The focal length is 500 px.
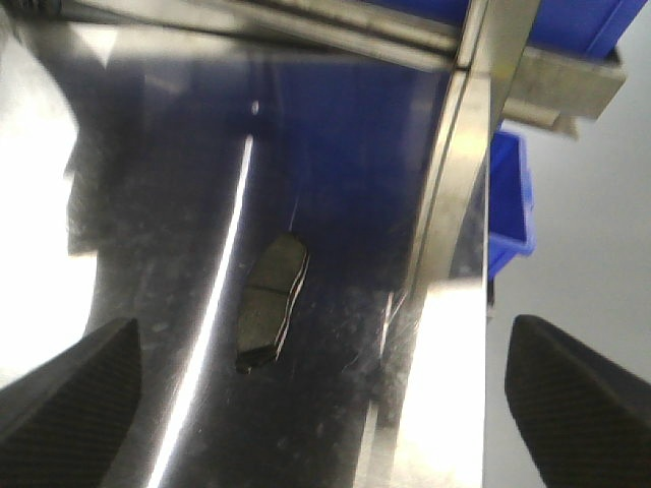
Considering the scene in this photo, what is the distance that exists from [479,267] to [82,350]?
32.9cm

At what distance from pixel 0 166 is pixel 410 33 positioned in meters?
0.444

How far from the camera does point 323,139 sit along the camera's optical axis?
0.476 m

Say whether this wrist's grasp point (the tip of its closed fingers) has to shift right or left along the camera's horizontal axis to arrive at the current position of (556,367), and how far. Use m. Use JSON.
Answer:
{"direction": "right", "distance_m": 0.045}

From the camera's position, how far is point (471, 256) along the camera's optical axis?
389 millimetres

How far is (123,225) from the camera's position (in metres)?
0.397

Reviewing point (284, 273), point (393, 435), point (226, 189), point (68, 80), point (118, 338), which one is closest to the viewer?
point (118, 338)

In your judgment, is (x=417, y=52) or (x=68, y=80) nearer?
(x=68, y=80)

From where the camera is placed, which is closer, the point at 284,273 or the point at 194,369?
the point at 194,369

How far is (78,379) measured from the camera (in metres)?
0.091

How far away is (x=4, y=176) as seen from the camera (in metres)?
0.426

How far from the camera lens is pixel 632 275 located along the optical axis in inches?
52.19

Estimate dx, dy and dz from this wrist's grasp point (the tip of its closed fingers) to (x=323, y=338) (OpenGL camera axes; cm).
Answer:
(-0.1, -4.4, -21.9)

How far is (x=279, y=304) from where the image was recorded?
1.117ft

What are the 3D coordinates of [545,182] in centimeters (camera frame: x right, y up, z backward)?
(65.9, 13.7, -151.9)

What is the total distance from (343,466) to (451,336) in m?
0.112

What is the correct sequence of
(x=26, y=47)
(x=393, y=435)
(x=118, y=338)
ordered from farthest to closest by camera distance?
(x=26, y=47) → (x=393, y=435) → (x=118, y=338)

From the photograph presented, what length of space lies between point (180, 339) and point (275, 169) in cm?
17.6

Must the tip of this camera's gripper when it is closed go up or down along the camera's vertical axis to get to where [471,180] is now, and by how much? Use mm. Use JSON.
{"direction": "up", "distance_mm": 72}

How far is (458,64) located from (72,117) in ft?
1.317

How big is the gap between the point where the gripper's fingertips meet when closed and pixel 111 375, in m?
0.047

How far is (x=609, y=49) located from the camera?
1.966ft

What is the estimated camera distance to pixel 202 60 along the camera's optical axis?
0.558 metres

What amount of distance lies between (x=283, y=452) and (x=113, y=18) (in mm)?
551

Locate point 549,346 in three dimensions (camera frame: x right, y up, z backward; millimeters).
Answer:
(45, -24, -102)

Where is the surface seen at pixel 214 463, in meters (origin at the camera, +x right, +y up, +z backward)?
(-0.063, -0.133, -0.287)

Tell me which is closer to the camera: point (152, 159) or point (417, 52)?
point (152, 159)
